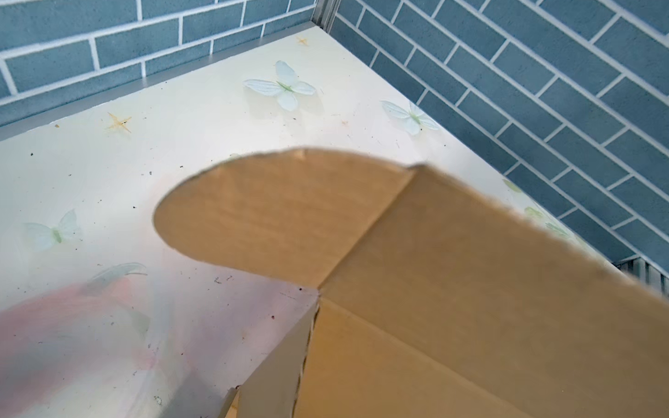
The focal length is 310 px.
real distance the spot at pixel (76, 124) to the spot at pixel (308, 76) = 355 millimeters
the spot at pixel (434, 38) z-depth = 660 millimeters
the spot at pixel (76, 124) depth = 316 millimeters
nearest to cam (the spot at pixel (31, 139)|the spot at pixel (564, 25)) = The spot at pixel (31, 139)
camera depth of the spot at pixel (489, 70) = 641 millimeters
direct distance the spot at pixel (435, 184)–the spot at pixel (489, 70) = 675 millimeters
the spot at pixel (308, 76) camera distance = 557 millimeters
